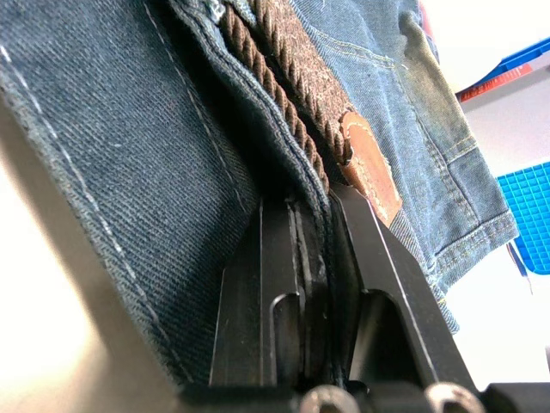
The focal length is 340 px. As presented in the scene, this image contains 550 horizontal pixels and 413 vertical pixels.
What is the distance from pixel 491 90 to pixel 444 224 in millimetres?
320

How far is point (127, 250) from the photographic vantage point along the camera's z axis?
0.230 ft

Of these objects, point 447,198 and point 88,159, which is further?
point 447,198

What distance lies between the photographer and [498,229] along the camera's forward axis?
0.273m

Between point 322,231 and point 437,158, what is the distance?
0.238m

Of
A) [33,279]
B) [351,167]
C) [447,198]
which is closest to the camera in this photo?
[33,279]

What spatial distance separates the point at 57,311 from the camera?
64mm

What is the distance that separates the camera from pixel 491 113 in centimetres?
45.7

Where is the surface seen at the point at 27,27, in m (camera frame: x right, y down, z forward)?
(-0.049, -0.035, 0.067)

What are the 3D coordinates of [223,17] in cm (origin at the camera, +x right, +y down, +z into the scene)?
(-1.2, -4.5, 8.3)

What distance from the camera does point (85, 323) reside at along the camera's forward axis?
6.7 centimetres

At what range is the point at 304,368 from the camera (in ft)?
0.222

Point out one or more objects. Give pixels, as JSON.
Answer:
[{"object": "belt", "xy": [302, 73]}]

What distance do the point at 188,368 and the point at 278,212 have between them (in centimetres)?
3.9

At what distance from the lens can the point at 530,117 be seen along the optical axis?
1.445 feet

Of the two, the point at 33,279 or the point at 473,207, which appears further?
the point at 473,207

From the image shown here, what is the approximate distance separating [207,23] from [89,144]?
4.0 centimetres

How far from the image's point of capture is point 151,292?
0.231 ft
